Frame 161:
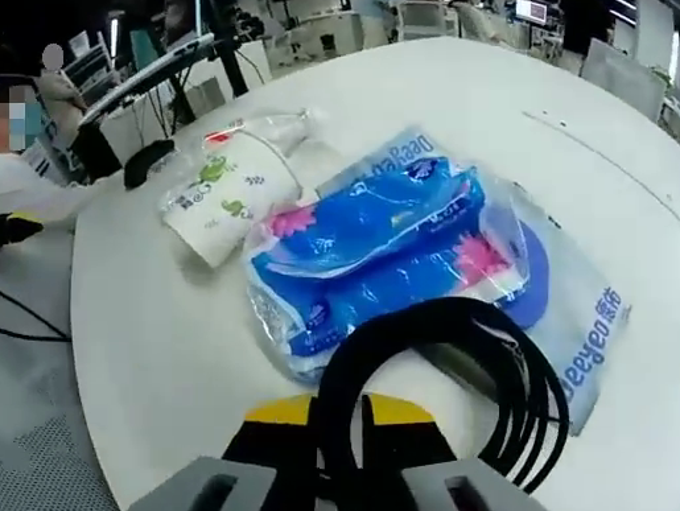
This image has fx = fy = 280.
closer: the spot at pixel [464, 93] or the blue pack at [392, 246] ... blue pack at [392, 246]
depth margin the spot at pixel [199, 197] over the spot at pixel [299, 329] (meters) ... 0.025
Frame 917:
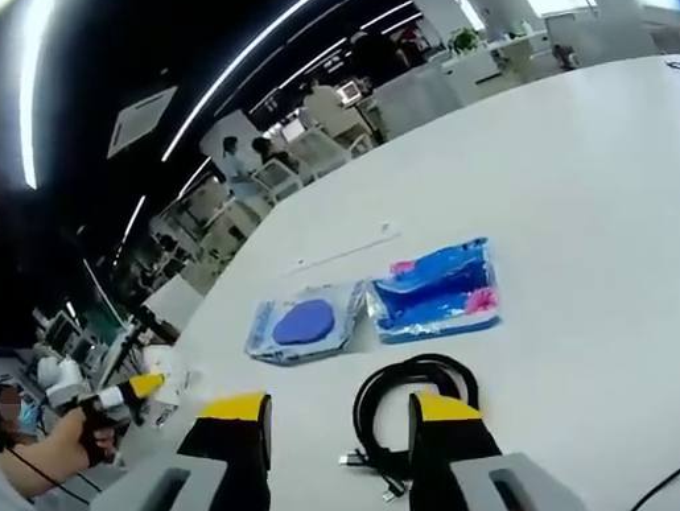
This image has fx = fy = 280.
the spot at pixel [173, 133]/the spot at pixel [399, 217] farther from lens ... spot at pixel [173, 133]
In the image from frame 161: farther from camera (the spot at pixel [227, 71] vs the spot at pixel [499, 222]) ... spot at pixel [227, 71]
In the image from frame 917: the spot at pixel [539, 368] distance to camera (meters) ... 0.157
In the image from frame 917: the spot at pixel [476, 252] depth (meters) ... 0.243
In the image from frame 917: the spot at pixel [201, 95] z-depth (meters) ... 3.510
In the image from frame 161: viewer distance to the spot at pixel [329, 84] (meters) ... 0.401
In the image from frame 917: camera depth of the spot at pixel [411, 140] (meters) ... 0.780
